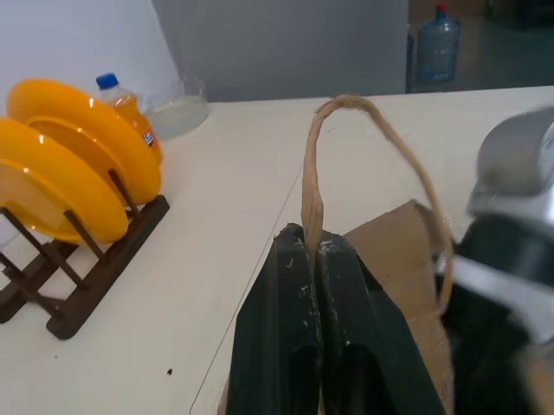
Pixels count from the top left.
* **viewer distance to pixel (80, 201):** 32 cm
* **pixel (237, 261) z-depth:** 37 cm
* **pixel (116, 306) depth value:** 36 cm
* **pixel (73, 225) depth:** 35 cm
